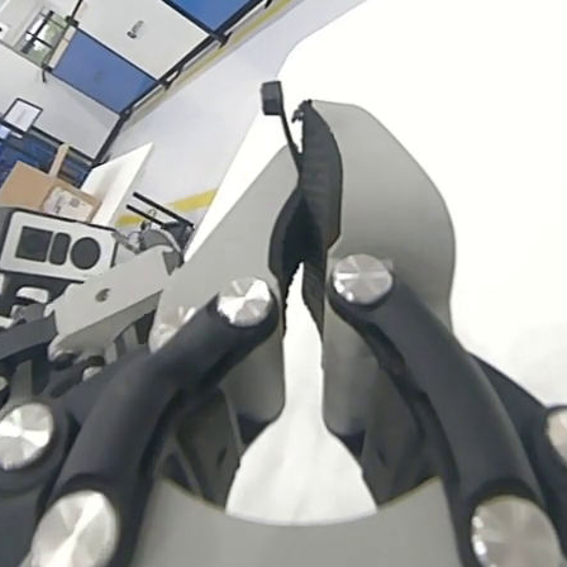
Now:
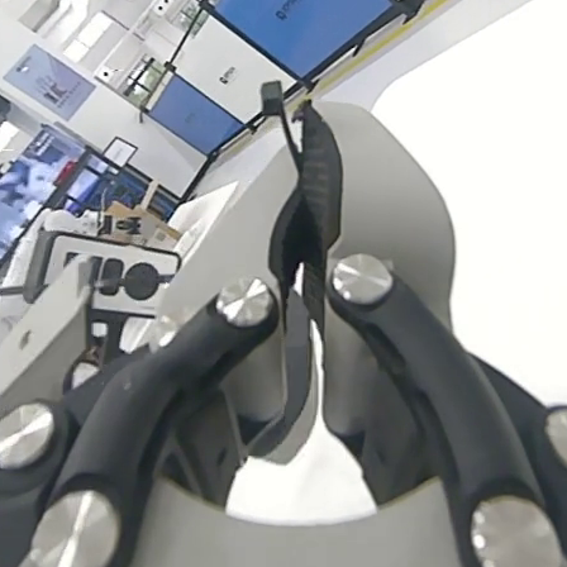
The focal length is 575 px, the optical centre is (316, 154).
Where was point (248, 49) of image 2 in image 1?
[156, 2]
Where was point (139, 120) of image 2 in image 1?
[42, 80]
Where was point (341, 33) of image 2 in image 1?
out of view
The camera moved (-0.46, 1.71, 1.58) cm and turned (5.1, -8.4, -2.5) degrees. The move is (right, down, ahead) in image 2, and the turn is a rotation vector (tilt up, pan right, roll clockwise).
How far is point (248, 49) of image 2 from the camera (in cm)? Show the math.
Match in image 1: (156, 2)
Lens distortion: small
With the camera's turn undone = (156, 2) rotated by (-5.1, 8.4, 2.5) degrees = (251, 54)
Disparity in y = 54 - 49 = 5 px, too small to triangulate
Depth ≈ 431.7 cm
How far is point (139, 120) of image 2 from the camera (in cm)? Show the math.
Match in image 1: (42, 80)
Lens distortion: small
With the camera's turn undone = (42, 80) rotated by (-5.1, 8.4, 2.5) degrees = (143, 125)
Disparity in y = 125 - 120 = 5 px, too small to triangulate
Depth ≈ 546.8 cm
